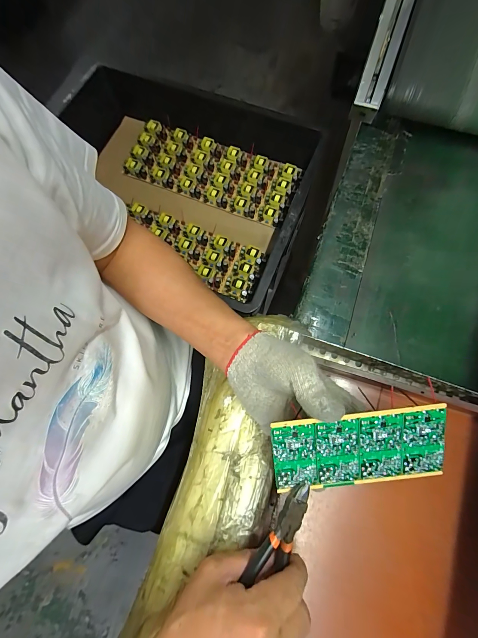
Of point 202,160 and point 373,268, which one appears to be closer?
point 373,268

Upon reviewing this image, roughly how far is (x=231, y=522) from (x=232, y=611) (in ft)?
0.270

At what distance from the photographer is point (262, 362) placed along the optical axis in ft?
0.949

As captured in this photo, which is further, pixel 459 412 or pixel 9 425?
pixel 459 412

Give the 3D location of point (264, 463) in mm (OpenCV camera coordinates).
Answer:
(29, 158, 320)

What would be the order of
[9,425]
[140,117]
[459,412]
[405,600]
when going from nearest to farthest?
[9,425], [405,600], [459,412], [140,117]

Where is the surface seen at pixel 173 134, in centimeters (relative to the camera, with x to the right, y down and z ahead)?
(-15.9, -44.7, 70.1)

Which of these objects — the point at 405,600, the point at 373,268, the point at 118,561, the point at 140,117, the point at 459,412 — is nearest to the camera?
the point at 405,600

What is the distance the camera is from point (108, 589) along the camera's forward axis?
998 millimetres

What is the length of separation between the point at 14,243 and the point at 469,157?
713mm

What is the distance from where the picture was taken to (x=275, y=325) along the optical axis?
0.376m

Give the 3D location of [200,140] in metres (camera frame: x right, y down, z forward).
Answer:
(-0.092, -0.433, 0.700)

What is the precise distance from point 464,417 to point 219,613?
332 millimetres

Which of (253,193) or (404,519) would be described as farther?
(253,193)

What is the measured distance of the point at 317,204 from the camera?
3.454 ft

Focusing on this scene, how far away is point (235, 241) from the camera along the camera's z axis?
62.7cm

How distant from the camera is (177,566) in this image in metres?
0.292

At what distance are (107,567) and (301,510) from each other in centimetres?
115.4

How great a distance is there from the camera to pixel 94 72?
63.7 cm

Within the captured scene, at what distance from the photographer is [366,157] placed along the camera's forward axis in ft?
1.701

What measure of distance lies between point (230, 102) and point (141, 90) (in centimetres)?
21.7

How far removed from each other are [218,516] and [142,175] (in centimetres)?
69.7

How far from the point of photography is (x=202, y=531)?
29.7 cm
